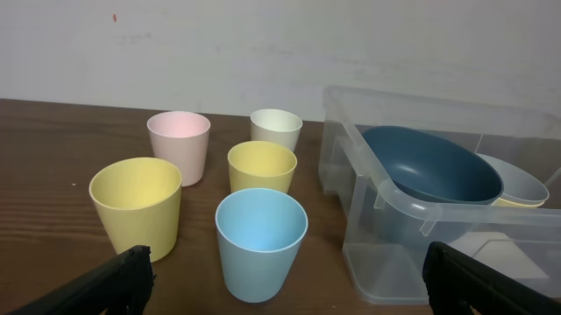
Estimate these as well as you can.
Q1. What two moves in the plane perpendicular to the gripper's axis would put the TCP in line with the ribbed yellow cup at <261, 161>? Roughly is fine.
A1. Left 1 inch, down 3 inches

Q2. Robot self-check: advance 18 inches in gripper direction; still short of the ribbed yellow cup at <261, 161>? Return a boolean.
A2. False

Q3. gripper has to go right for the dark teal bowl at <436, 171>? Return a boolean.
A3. True

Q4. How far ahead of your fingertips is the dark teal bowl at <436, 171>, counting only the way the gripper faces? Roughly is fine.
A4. Approx. 11 inches

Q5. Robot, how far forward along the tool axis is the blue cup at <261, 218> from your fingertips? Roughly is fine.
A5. Approx. 6 inches

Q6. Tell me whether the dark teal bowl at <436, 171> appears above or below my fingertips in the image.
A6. Above

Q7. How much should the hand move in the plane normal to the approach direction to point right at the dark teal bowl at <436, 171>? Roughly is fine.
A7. Right 9 inches; down 5 inches

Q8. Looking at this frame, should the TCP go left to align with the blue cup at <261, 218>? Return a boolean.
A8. True

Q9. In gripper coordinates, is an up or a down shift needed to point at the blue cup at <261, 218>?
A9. Down

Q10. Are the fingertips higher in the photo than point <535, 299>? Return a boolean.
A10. True

